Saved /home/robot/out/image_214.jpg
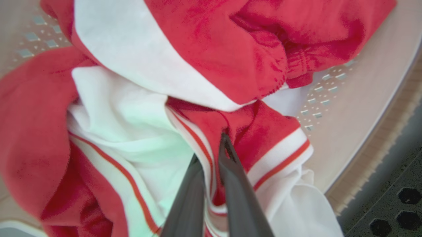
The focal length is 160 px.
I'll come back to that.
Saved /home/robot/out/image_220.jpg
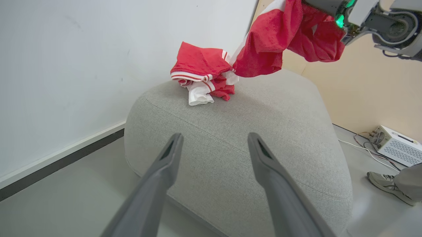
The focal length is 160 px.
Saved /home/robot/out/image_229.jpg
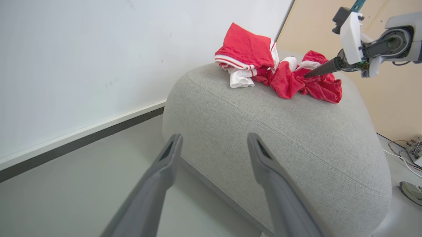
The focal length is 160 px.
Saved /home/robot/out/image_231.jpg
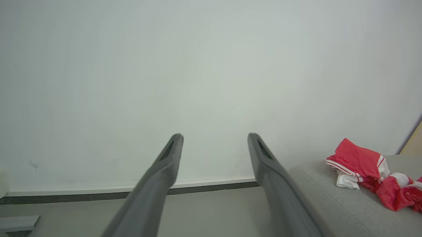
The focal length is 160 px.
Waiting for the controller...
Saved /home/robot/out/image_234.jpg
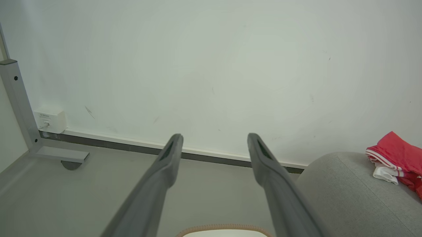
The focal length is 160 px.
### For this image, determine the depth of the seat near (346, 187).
The camera is separated from the seat near (346, 187) by 45.5 centimetres.

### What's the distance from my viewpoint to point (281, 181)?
The distance from the camera to point (281, 181) comes out to 7.1 centimetres.

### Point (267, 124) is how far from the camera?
Looking through the camera, point (267, 124) is about 72.8 centimetres away.

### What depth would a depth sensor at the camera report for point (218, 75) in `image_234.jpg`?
The depth at point (218, 75) in `image_234.jpg` is 59.9 centimetres.

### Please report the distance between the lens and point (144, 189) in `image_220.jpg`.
Measured from the camera, point (144, 189) in `image_220.jpg` is 6.9 centimetres away.

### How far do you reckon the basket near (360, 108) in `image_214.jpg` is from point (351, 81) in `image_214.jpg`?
distance from the basket near (360, 108) in `image_214.jpg` to point (351, 81) in `image_214.jpg` is roughly 2.5 centimetres

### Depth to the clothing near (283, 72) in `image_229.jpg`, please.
From where the picture was taken, the clothing near (283, 72) in `image_229.jpg` is about 36.2 centimetres away.

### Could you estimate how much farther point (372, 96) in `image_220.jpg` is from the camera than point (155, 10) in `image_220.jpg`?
How much farther point (372, 96) in `image_220.jpg` is than point (155, 10) in `image_220.jpg` from the camera: 68.2 centimetres.

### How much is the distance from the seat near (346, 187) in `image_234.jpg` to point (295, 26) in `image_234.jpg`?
Measured in 3D, the distance from the seat near (346, 187) in `image_234.jpg` to point (295, 26) in `image_234.jpg` is 53.8 centimetres.

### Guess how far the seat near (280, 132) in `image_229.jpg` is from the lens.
The distance from the camera to the seat near (280, 132) in `image_229.jpg` is 31.9 centimetres.

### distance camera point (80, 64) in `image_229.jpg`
Point (80, 64) in `image_229.jpg` has a depth from the camera of 39.8 centimetres.

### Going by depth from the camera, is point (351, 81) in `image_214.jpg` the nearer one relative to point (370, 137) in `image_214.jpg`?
No

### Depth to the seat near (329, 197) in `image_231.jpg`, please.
The z-distance from the camera to the seat near (329, 197) in `image_231.jpg` is 45.5 centimetres.

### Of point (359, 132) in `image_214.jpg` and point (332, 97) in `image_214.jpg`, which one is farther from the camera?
In terms of distance to the camera, between point (332, 97) in `image_214.jpg` and point (359, 132) in `image_214.jpg` the larger belongs to point (332, 97) in `image_214.jpg`.

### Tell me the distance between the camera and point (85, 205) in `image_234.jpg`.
The camera sees point (85, 205) in `image_234.jpg` at a depth of 50.5 centimetres.

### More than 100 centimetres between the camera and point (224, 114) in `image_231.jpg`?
No

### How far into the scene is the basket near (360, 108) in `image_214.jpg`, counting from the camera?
The z-distance from the camera to the basket near (360, 108) in `image_214.jpg` is 9.9 centimetres.

